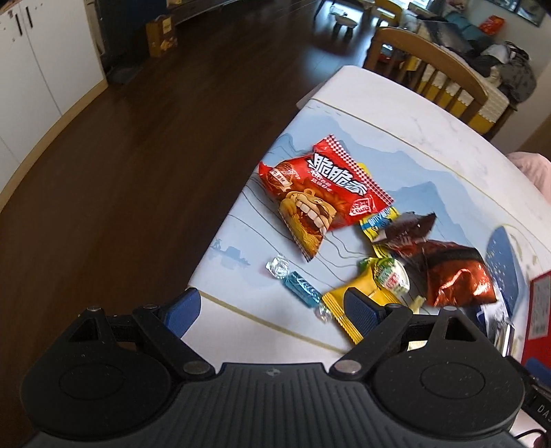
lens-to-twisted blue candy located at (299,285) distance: 20.7 cm.
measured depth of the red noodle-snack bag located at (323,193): 21.8 cm.
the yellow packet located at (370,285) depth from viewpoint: 20.4 cm.
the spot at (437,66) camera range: 59.6 cm.
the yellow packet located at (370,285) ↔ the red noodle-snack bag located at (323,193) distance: 8.8 cm.
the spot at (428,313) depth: 21.7 cm.
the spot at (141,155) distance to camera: 112.9 cm.
